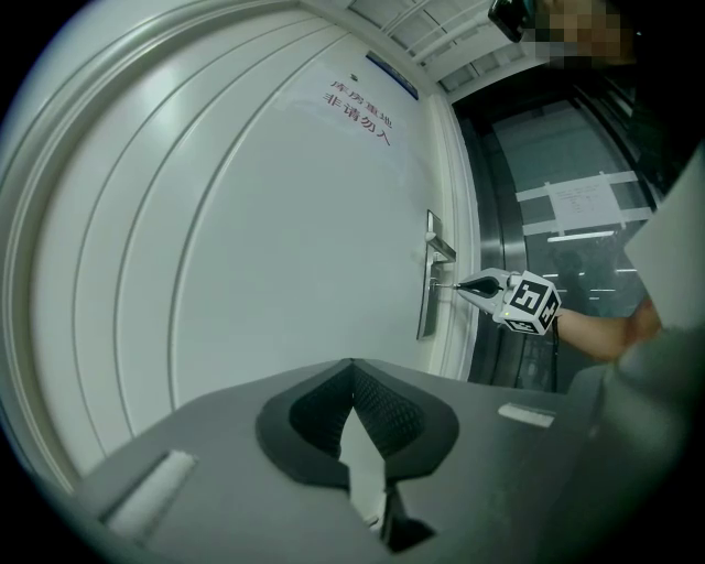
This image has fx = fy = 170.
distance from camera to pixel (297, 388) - 6.8 centimeters.
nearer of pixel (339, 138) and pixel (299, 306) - Pixel (299, 306).
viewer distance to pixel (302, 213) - 22.3 centimeters.
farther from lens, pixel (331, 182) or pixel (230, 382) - Pixel (331, 182).
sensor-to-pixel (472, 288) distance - 32.2 centimeters.
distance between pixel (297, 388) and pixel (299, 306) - 15.8 centimeters.
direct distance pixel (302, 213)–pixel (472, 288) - 36.6 centimeters.
